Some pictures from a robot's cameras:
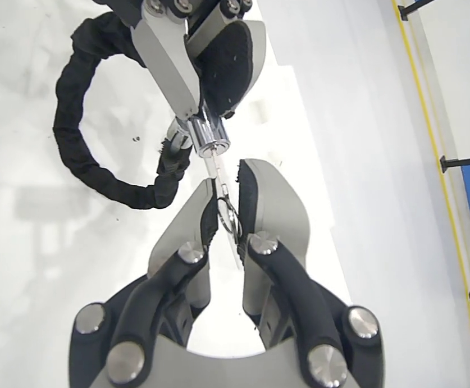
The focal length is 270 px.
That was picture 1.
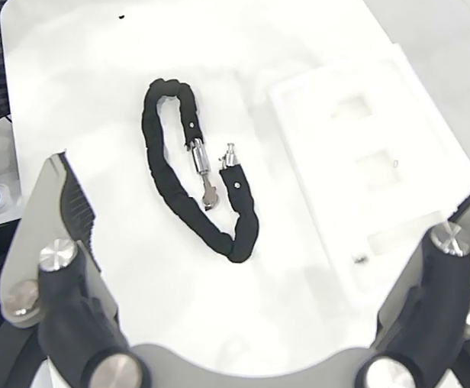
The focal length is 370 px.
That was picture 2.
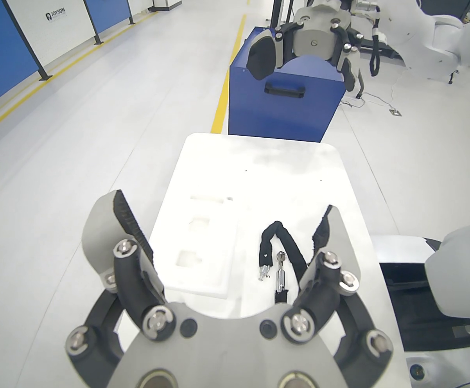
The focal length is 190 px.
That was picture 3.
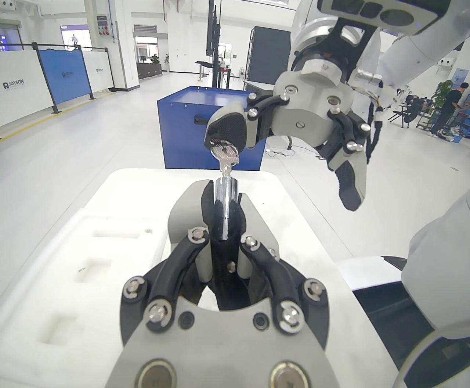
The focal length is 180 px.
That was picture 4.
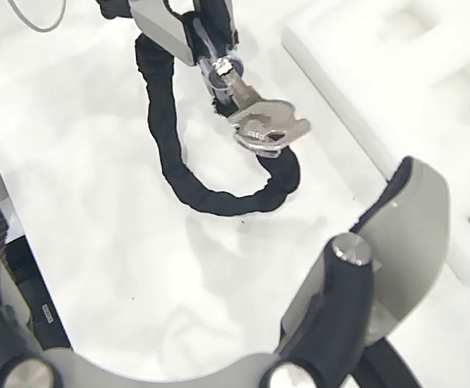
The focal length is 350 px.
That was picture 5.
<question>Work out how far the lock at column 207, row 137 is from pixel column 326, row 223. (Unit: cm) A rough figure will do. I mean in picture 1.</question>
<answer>42cm</answer>
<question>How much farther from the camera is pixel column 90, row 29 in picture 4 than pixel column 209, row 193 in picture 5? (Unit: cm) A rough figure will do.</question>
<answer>354cm</answer>
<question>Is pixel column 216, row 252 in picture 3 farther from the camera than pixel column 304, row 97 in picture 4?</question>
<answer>Yes</answer>
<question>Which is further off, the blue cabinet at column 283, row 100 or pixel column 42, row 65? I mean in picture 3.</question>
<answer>Pixel column 42, row 65</answer>
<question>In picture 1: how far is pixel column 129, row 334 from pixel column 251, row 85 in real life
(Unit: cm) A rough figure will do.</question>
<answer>11cm</answer>
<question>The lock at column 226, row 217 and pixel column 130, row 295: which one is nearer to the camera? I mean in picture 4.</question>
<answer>Pixel column 130, row 295</answer>
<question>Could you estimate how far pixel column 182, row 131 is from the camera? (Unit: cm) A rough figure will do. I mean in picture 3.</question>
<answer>174cm</answer>
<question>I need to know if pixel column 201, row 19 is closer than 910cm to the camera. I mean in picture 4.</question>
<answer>Yes</answer>
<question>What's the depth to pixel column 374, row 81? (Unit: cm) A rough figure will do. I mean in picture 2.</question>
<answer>48cm</answer>
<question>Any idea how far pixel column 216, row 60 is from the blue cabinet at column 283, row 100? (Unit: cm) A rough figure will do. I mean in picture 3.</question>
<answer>266cm</answer>
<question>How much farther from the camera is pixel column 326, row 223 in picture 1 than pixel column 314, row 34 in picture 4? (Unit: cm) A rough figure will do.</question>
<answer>35cm</answer>
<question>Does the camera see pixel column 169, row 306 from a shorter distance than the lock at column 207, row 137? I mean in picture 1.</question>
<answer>Yes</answer>
